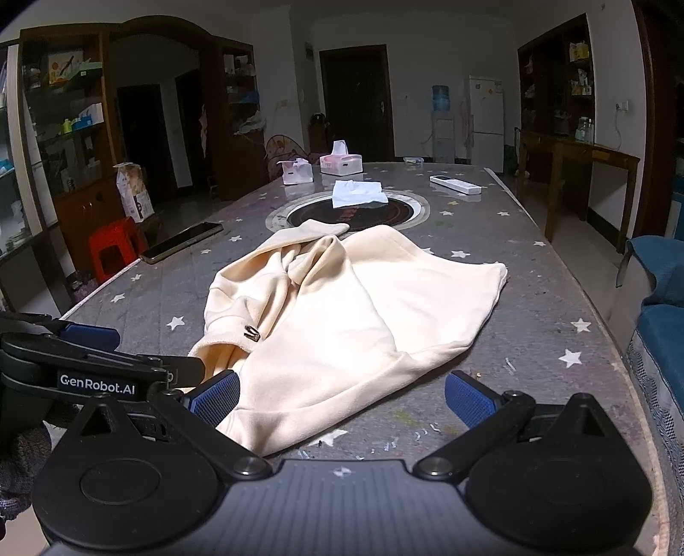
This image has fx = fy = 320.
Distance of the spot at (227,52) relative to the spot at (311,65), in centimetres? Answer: About 145.9 cm
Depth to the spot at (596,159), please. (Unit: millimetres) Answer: About 1494 mm
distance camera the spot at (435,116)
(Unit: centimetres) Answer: About 408.7 cm
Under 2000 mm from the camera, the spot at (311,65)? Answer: No
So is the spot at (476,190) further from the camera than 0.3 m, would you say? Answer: Yes
